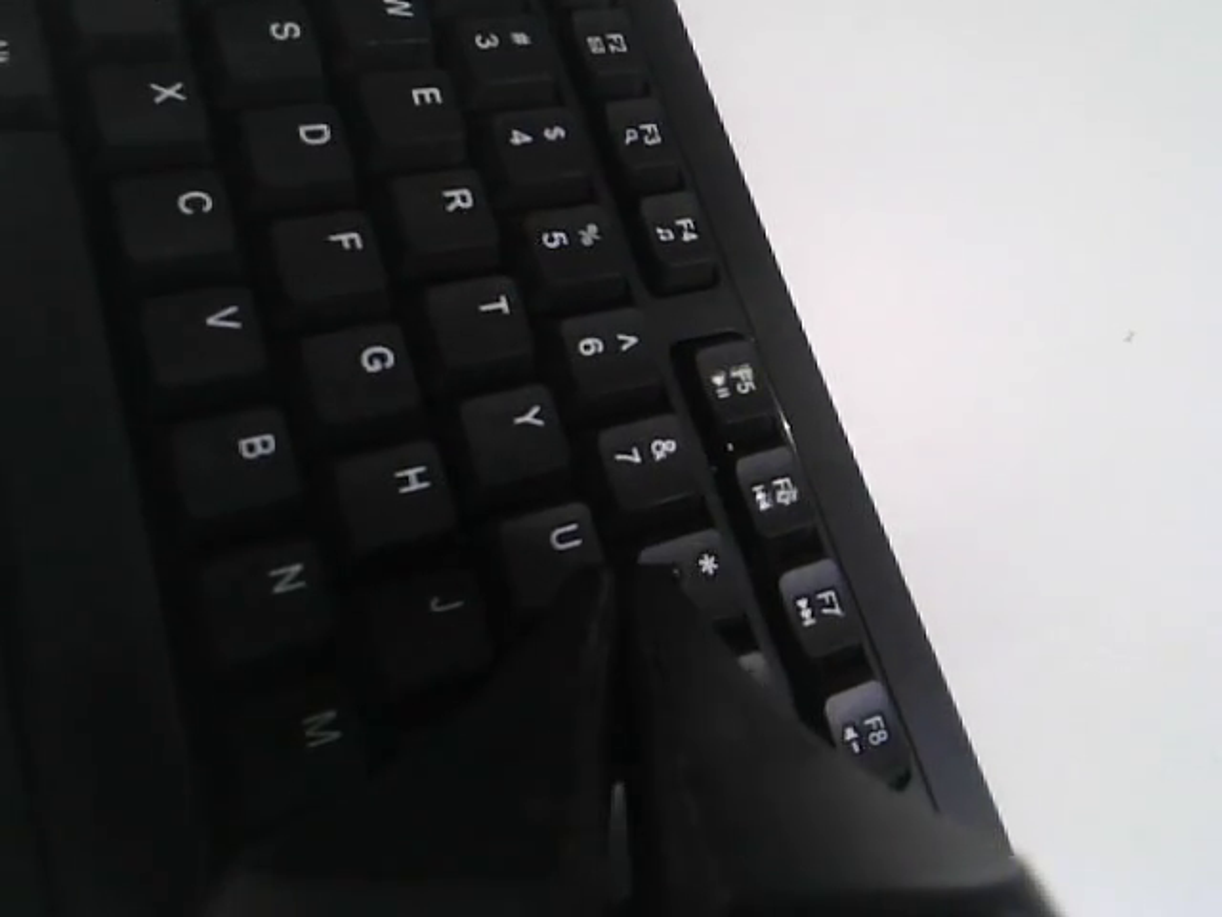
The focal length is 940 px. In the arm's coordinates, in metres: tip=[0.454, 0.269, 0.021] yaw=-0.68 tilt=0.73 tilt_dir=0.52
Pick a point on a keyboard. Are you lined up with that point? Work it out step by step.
Keyboard: pixel (401, 319)
Where the gripper would land if lowered vertically: (588, 687)
Gap right in the image ≈ -0.030 m
Gap up in the image ≈ 0.053 m
Image right, in the arm's axes = (cos(yaw), sin(yaw)) = (cos(-0.68), sin(-0.68)) = (0.778, -0.629)
Image up, in the arm's axes = (-sin(yaw), cos(yaw)) = (0.629, 0.778)
Move = gap right × image right + gap up × image up = -0.030 × (0.778, -0.629) + 0.053 × (0.629, 0.778) = (0.010, 0.060) m
Target = tip + move = (0.454, 0.269) + (0.010, 0.060) = (0.464, 0.329) m
Length of the move = √(0.010² + 0.060²) = 0.061 m
Lined up (within 0.02 m)? 0.061 ≥ 0.02, so no
